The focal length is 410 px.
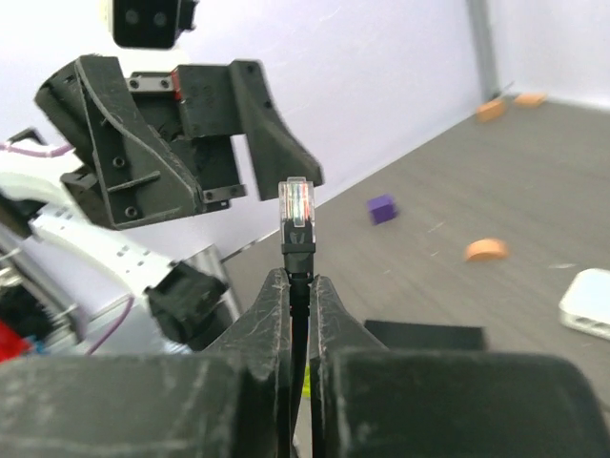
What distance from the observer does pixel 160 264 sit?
525 millimetres

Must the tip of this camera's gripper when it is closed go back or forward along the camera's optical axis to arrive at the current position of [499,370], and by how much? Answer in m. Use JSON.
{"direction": "back", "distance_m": 0.116}

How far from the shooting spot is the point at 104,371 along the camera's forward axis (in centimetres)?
3.4

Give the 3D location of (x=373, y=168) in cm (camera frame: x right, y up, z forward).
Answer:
(15.2, 13.5, 92.1)

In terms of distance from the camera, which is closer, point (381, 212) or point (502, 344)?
point (502, 344)

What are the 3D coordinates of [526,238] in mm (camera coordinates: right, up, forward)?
(288, -12, 528)

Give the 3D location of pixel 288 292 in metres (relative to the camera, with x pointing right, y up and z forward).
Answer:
(-0.005, -0.018, 0.121)

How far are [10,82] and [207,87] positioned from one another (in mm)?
525

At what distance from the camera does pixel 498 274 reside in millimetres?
501

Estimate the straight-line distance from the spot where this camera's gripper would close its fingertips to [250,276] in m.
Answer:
0.58

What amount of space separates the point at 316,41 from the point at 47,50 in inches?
17.55

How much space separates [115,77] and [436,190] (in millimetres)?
562

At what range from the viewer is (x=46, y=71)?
63.2cm

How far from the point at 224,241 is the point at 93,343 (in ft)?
1.01

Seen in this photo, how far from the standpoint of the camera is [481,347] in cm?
41.1

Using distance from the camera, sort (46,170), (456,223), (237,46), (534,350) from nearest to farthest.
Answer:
(534,350) → (46,170) → (456,223) → (237,46)

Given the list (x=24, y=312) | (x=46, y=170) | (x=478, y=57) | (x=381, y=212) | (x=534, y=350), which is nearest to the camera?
(x=534, y=350)

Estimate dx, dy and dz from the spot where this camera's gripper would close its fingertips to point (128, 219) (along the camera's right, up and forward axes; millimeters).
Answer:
(-98, 25, 82)

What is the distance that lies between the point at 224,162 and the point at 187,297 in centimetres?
26.6

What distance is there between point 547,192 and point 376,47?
0.44 metres

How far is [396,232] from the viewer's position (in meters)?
0.65

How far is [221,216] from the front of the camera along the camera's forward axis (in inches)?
33.64

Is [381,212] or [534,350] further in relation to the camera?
[381,212]

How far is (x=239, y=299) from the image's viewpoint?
2.217 feet

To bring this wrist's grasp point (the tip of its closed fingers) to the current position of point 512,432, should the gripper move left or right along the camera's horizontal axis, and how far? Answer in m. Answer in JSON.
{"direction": "right", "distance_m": 0.016}

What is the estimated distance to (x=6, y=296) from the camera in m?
0.80
